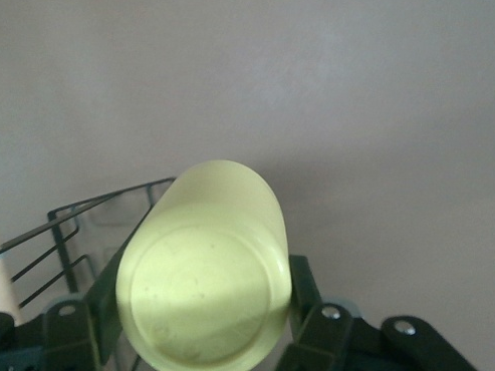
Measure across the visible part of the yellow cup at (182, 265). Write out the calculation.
Real size ≈ 5.4 cm
Edges: (119, 265), (288, 265)
Size in the image = 288 − 119 = 169 px
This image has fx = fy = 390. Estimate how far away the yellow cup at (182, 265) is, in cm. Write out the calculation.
Depth = focal length × real size ÷ size in the image = 390 × 5.4 ÷ 169 = 12.5 cm
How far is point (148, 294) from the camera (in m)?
0.121
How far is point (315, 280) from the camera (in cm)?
36.2
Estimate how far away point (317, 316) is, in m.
0.110
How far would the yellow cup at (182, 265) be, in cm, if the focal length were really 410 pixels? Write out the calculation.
Depth = focal length × real size ÷ size in the image = 410 × 5.4 ÷ 169 = 13.1 cm
